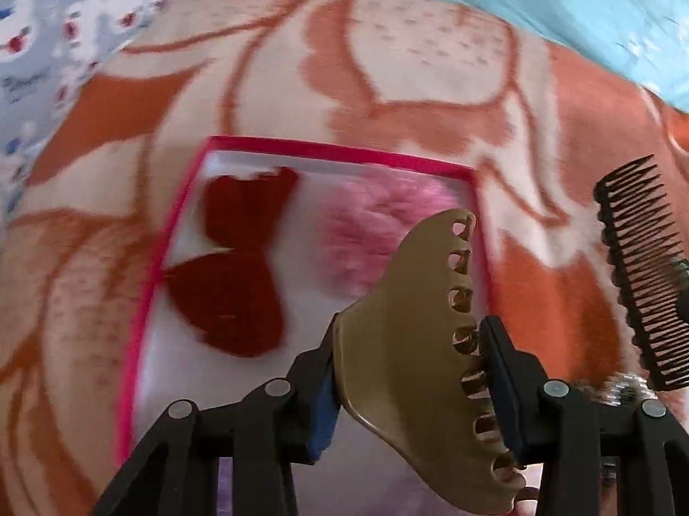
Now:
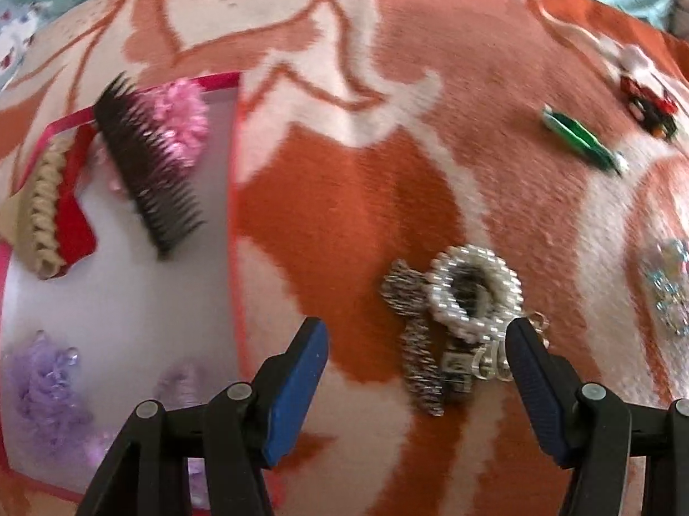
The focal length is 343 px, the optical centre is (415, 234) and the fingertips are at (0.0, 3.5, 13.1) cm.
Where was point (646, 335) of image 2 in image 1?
out of view
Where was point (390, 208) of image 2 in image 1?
[578, 332]
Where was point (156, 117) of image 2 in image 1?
[403, 206]
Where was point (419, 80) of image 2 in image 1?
[591, 204]
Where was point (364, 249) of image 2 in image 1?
[564, 368]
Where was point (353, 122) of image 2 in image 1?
[546, 239]
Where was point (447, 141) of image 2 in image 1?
[612, 274]
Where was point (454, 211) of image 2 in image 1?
[617, 341]
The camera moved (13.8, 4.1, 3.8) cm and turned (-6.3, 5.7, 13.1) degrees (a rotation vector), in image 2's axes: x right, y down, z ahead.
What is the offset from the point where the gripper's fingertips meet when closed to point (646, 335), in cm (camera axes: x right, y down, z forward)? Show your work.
Match in image 1: out of view, so can't triangulate
Estimated depth ≈ 18.1 cm
Right of the camera ≈ 15.2 cm
Down from the camera ≈ 6.7 cm
From the fingertips = (right, down, depth) - fingertips = (15.2, 6.7, 18.1) - (0.0, 3.5, 13.1) = (15.2, 3.2, 5.0) cm
If I closed now, would that point be between the fingertips? no
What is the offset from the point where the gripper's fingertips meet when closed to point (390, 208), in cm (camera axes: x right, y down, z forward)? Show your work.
Match in image 1: (578, 332)
Lens distortion: too large to triangulate
Estimated depth ≈ 23.7 cm
Right of the camera = (x - centre x) × depth / focal length = (390 - 415) × 23.7 / 343 = -1.7 cm
Down from the camera = (y - centre y) × depth / focal length = (208 - 234) × 23.7 / 343 = -1.8 cm
From the fingertips = (right, down, depth) - fingertips = (-1.7, -1.8, 23.7) - (0.0, 3.5, 13.1) = (-1.7, -5.3, 10.6) cm
If I closed now, would that point be between the fingertips? no
